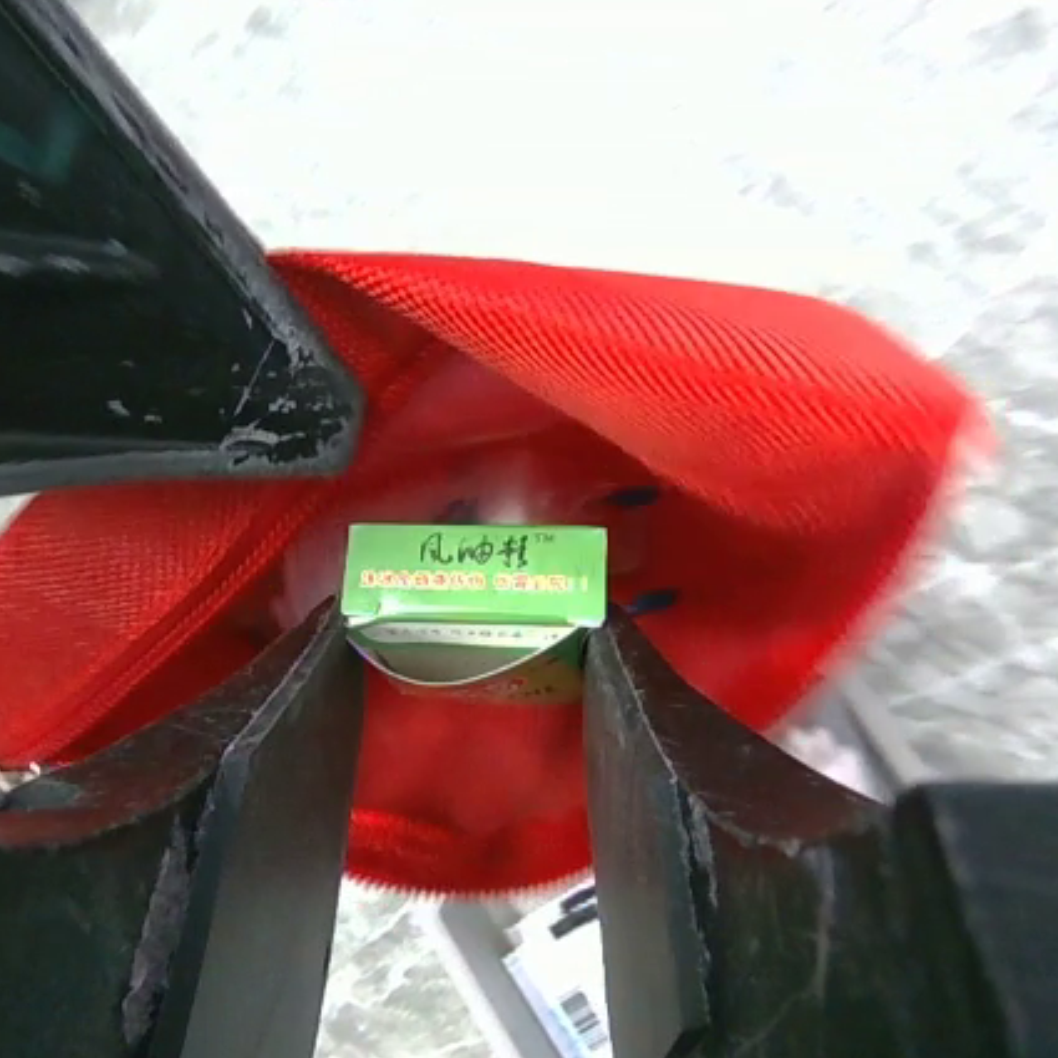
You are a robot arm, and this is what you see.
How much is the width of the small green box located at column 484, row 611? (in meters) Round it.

My estimate is 0.03 m.

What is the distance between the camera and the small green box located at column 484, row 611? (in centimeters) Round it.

About 13 cm.

